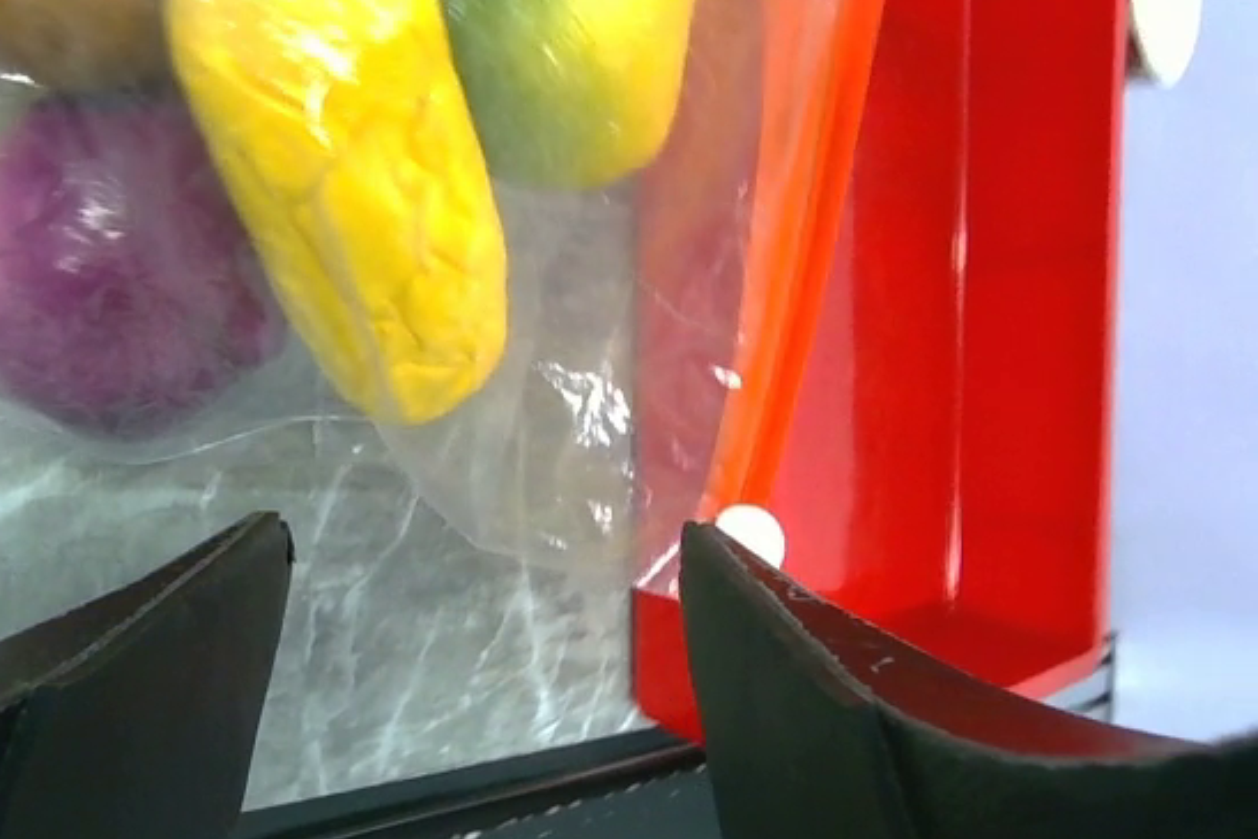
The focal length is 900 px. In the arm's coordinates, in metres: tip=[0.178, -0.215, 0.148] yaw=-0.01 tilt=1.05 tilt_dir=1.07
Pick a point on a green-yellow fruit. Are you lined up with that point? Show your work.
Green-yellow fruit: pixel (569, 12)
Where the gripper would land if lowered vertically: (190, 486)
Offset right in the picture ≈ 0.011 m
Offset up in the picture ≈ 0.087 m
Picture right, in the arm's axes = (cos(yaw), sin(yaw)) = (cos(-0.01), sin(-0.01)) = (1.000, -0.010)
Picture up, in the arm's axes = (-sin(yaw), cos(yaw)) = (0.010, 1.000)
Move = offset right × picture right + offset up × picture up = 0.011 × (1.000, -0.010) + 0.087 × (0.010, 1.000) = (0.012, 0.087) m
Goal = tip + move = (0.178, -0.215) + (0.012, 0.087) = (0.190, -0.128) m
Length of the move = √(0.012² + 0.087²) = 0.088 m
Lined up (within 0.02 m)? 0.088 ≥ 0.02, so no
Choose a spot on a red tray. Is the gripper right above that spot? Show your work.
Red tray: pixel (983, 288)
Where the gripper would land if lowered vertically: (190, 486)
Offset right in the picture ≈ 0.421 m
Offset up in the picture ≈ 0.096 m
Picture right, in the arm's axes = (cos(yaw), sin(yaw)) = (cos(-0.01), sin(-0.01)) = (1.000, -0.010)
Picture up, in the arm's axes = (-sin(yaw), cos(yaw)) = (0.010, 1.000)
Move = offset right × picture right + offset up × picture up = 0.421 × (1.000, -0.010) + 0.096 × (0.010, 1.000) = (0.422, 0.092) m
Goal = tip + move = (0.178, -0.215) + (0.422, 0.092) = (0.600, -0.123) m
Length of the move = √(0.422² + 0.092²) = 0.432 m
Lined up (within 0.02 m)? 0.432 ≥ 0.02, so no
